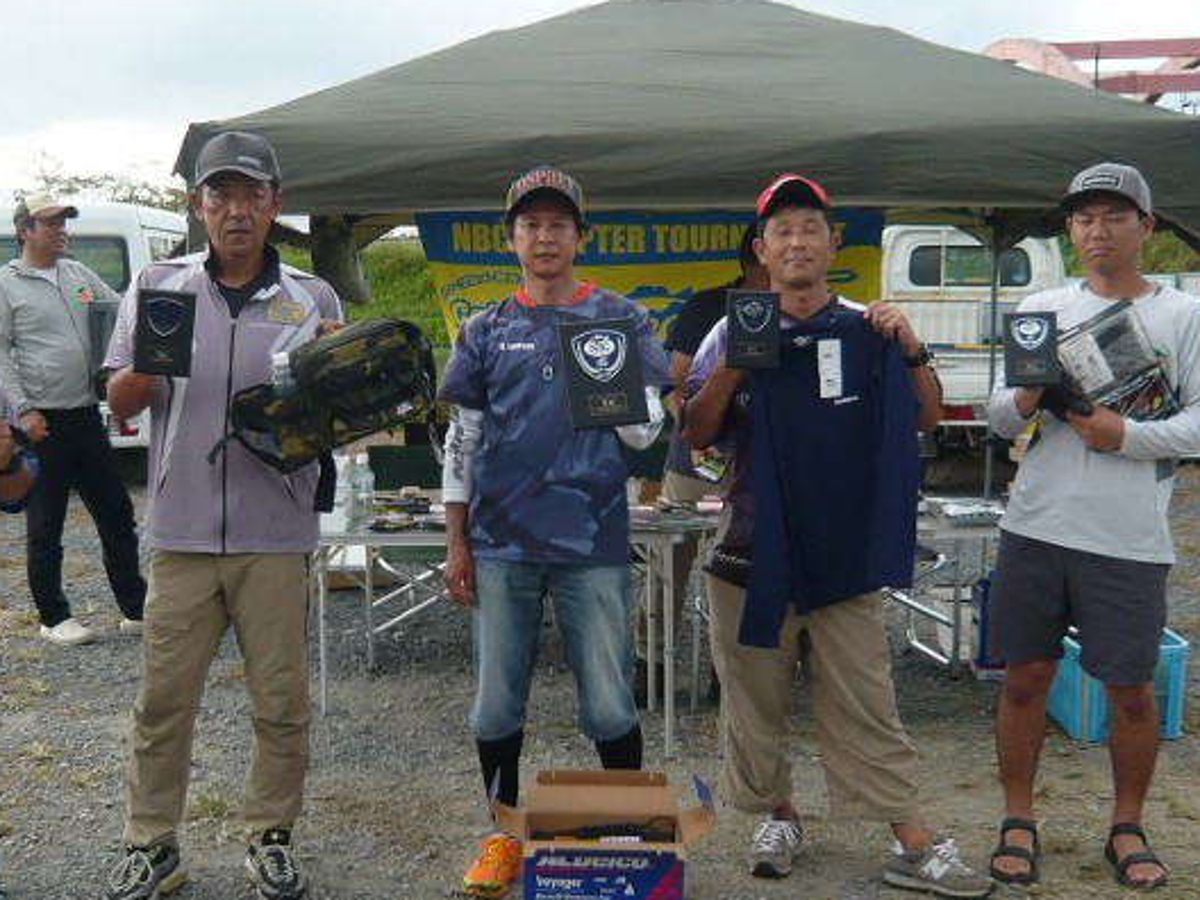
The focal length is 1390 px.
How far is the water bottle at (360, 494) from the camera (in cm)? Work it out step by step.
Edges: (362, 450), (361, 527)
True size ~ 28.0 cm
Size in pixels = sqrt((362 - 361)**2 + (527 - 450)**2) = 77 px
Distance from the camera = focal length * true size / size in pixels = 1390 * 28.0 / 77 = 505.5 cm
